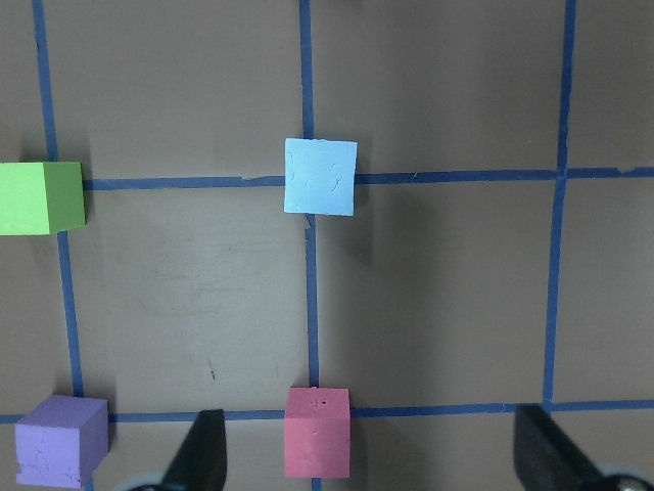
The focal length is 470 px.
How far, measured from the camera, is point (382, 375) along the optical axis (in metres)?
0.482

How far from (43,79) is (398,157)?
0.334m

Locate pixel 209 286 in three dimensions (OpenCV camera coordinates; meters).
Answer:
(-0.118, 0.039, 0.466)

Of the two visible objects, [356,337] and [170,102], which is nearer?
[170,102]

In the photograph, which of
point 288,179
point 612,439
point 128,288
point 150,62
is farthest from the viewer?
point 612,439

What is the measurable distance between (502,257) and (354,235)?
147mm

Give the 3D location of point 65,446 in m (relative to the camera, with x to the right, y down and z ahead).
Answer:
(-0.242, 0.183, 0.433)

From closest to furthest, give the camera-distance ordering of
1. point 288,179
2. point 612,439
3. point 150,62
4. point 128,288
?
point 288,179 → point 150,62 → point 128,288 → point 612,439

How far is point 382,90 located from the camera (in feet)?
1.438

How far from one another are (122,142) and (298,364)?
27.3 cm

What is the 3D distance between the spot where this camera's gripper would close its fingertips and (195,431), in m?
0.058

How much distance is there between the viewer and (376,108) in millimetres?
441

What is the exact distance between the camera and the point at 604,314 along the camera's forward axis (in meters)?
0.474

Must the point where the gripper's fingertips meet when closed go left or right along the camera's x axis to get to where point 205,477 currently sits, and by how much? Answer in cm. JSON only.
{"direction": "left", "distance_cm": 4.5}

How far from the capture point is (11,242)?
17.98 inches

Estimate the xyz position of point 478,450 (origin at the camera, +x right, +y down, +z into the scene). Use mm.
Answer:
(156, 213, 496)

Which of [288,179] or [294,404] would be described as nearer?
[288,179]

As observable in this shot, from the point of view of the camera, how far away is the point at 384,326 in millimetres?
474

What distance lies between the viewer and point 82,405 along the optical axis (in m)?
0.468

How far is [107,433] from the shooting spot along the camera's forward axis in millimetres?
486

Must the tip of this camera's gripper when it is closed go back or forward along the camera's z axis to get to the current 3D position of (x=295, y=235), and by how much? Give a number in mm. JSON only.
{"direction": "forward", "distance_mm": 298}

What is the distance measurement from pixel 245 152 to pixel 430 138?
0.174 m

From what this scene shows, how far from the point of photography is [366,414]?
489 millimetres

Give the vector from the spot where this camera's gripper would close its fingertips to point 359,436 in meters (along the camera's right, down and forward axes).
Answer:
(0.018, 0.138, 0.332)

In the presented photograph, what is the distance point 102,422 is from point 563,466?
0.476 meters

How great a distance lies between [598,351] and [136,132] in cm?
50.1
